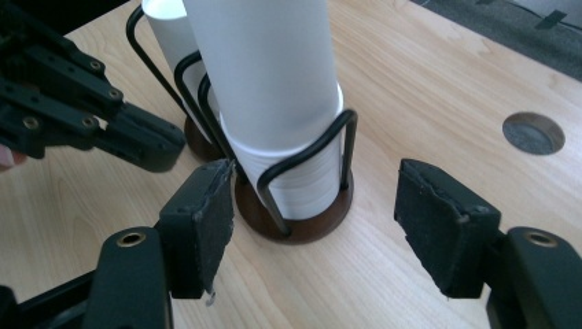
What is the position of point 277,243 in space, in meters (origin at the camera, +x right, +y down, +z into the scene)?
(-0.011, 0.068, 0.257)

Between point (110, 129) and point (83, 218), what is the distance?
192 mm

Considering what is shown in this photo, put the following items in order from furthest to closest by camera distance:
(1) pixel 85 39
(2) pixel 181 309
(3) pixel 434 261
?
(1) pixel 85 39 → (2) pixel 181 309 → (3) pixel 434 261

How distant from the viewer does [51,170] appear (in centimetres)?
33.2

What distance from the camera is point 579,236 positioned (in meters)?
0.229

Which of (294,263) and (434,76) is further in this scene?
(434,76)

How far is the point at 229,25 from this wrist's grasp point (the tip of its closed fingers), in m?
0.068

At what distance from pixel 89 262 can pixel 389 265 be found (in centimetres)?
26.5

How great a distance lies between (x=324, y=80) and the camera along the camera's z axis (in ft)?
0.475

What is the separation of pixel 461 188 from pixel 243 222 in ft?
0.713

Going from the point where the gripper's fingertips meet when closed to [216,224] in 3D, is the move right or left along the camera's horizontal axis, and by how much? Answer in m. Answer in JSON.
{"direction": "left", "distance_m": 0.028}

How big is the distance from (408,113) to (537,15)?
4.730 ft

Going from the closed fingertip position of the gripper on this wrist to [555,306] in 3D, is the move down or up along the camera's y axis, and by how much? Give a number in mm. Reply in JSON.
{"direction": "down", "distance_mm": 17}

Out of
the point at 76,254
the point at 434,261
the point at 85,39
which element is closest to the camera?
the point at 434,261

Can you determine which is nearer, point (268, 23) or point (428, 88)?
point (268, 23)

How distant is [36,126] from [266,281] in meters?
0.184

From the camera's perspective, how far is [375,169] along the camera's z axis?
27.9cm

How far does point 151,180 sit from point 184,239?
0.269 meters

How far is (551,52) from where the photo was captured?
3.764 feet

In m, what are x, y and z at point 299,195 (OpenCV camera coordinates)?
(0.007, 0.023, 0.219)

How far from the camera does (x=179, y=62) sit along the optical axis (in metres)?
0.195

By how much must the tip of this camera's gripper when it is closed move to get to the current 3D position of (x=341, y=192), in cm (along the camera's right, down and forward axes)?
(3.5, 1.8, 14.6)

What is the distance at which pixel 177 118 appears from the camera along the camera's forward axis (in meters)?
0.344

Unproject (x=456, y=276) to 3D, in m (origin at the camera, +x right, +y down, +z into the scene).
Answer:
(0.040, 0.027, 0.071)

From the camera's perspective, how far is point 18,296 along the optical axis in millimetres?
266

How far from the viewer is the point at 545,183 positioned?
0.827 ft

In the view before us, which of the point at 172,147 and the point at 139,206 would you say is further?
the point at 139,206
